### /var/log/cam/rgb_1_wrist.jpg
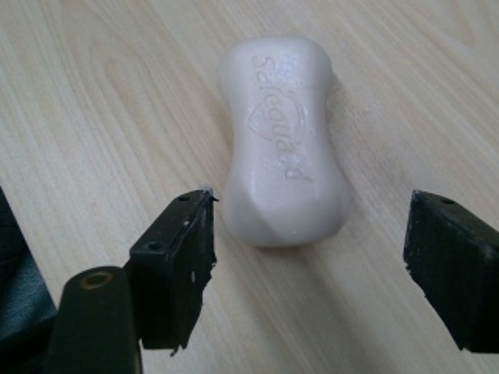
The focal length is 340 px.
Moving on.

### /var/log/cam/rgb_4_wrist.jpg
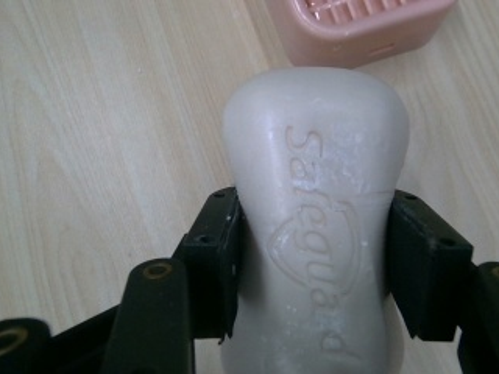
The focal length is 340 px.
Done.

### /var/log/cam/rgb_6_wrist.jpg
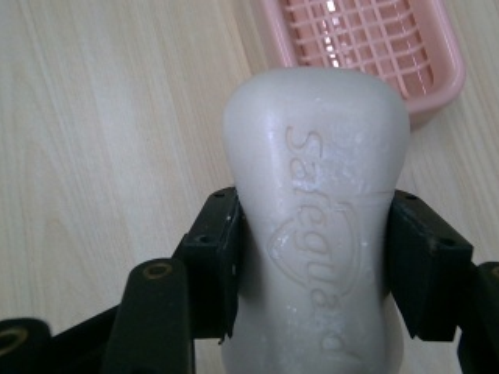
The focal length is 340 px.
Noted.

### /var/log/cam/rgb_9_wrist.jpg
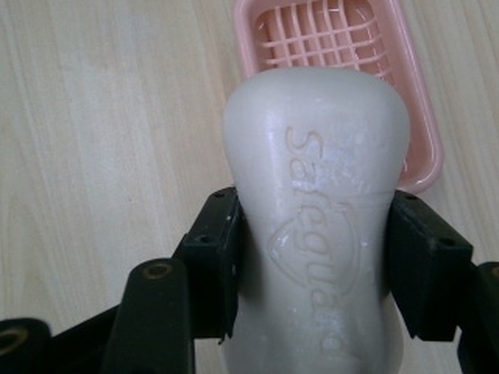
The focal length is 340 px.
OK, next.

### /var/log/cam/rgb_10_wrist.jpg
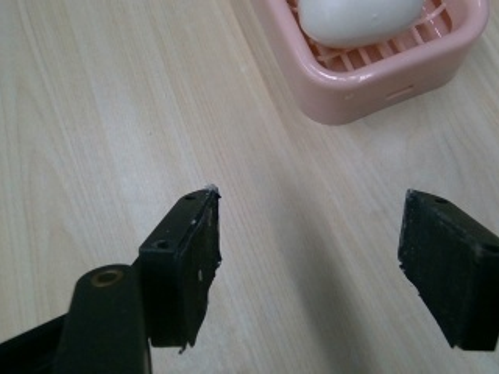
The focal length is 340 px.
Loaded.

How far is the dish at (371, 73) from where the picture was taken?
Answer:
The depth is 13.2cm.
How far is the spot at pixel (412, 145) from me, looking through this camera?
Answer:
About 15.6cm from the camera.
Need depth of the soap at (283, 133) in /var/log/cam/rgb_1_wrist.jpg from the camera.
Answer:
It's 13.2cm away.
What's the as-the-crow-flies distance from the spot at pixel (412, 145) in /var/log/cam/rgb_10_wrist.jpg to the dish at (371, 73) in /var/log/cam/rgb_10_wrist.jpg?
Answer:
approx 4.5cm
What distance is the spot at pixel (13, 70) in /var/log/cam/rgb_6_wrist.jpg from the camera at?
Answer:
Looks like 19.9cm.
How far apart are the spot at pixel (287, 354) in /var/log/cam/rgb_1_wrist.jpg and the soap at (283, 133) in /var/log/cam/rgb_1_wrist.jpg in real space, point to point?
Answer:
Somewhere around 9.2cm.
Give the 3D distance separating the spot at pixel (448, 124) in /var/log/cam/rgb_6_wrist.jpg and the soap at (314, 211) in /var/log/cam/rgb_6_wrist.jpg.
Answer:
It's about 15.6cm.
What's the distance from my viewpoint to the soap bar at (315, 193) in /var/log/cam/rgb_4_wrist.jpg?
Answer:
6.8cm.
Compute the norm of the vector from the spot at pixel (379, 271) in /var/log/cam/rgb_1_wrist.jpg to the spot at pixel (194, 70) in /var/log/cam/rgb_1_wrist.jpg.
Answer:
~13.4cm
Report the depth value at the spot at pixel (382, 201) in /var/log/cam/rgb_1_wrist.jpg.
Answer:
Close to 15.5cm.
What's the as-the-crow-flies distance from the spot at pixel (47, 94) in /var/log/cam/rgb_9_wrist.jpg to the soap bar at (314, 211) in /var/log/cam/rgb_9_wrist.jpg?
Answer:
Roughly 19.7cm.
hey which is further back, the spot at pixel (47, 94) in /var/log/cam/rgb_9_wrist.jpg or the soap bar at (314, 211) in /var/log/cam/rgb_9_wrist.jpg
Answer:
The spot at pixel (47, 94) in /var/log/cam/rgb_9_wrist.jpg is further away.
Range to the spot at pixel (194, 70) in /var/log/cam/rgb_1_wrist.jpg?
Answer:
Estimated at 17.6cm.
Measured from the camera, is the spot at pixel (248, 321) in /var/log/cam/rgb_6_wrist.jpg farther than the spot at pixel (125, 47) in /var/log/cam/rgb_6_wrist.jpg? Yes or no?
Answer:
No
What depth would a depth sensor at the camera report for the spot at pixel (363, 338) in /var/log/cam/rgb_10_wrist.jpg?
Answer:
Around 14.2cm.
